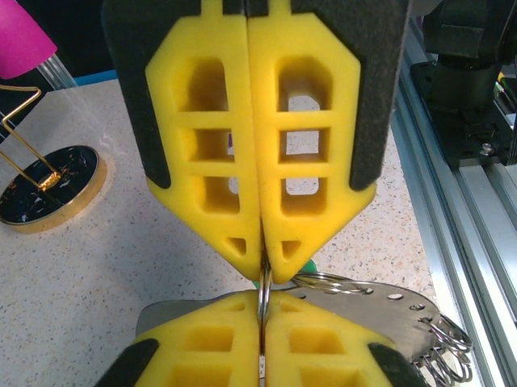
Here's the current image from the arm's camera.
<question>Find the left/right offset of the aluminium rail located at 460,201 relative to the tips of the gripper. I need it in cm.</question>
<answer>right 19.1 cm</answer>
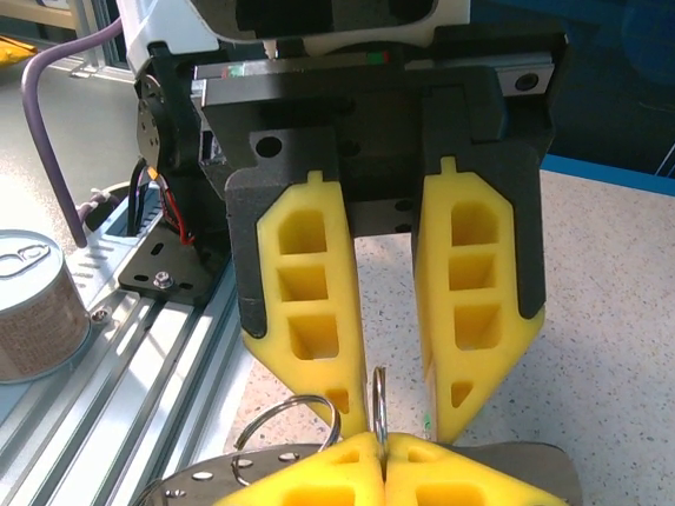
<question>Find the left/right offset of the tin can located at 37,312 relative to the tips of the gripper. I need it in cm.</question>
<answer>left 19.8 cm</answer>
